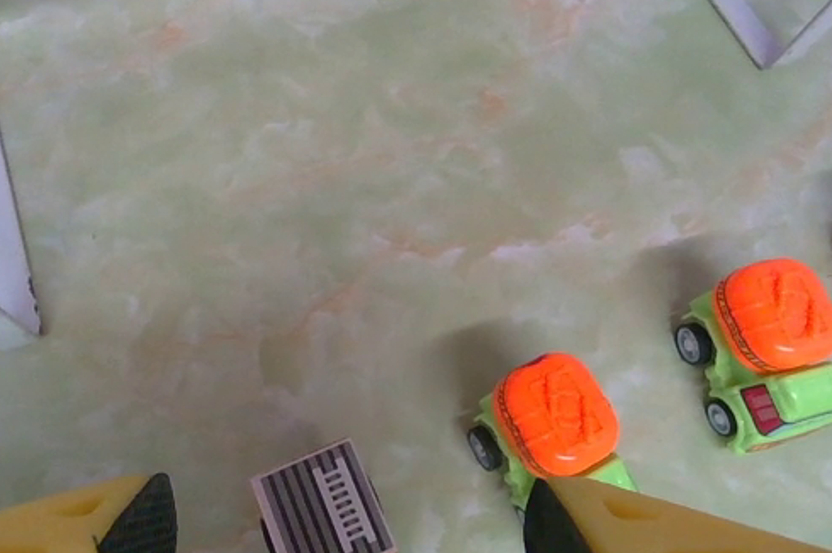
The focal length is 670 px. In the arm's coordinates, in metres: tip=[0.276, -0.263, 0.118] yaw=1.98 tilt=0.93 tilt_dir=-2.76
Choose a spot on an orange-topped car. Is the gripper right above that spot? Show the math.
Orange-topped car: at (552, 421)
Where the gripper would land: (341, 502)
Error right in the image ≈ 0.052 m
Error up in the image ≈ 0.019 m
Image right, in the arm's axes = (cos(yaw), sin(yaw)) = (cos(1.98), sin(1.98)) = (-0.398, 0.917)
Image up, in the arm's axes = (-sin(yaw), cos(yaw)) = (-0.917, -0.398)
Move = error right · image right + error up · image up = 0.052 · (-0.398, 0.917) + 0.019 · (-0.917, -0.398) = (-0.038, 0.040) m
Goal = tip + move = (0.276, -0.263) + (-0.038, 0.040) = (0.238, -0.223) m
Distance to move = √((-0.038)² + 0.040²) = 0.055 m
Lined up (within 0.02 m)? 0.055 ≥ 0.02, so no
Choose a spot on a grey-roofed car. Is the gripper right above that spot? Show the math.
Grey-roofed car: at (331, 540)
Where the gripper would land: (341, 502)
Error right in the image ≈ -0.002 m
Error up in the image ≈ -0.009 m
Image right, in the arm's axes = (cos(yaw), sin(yaw)) = (cos(1.98), sin(1.98)) = (-0.398, 0.917)
Image up, in the arm's axes = (-sin(yaw), cos(yaw)) = (-0.917, -0.398)
Move = error right · image right + error up · image up = -0.002 · (-0.398, 0.917) + (-0.009) · (-0.917, -0.398) = (0.009, 0.002) m
Goal = tip + move = (0.276, -0.263) + (0.009, 0.002) = (0.285, -0.261) m
Distance to move = √(0.009² + 0.002²) = 0.009 m
Lined up (within 0.02 m)? 0.009 < 0.02, so yes
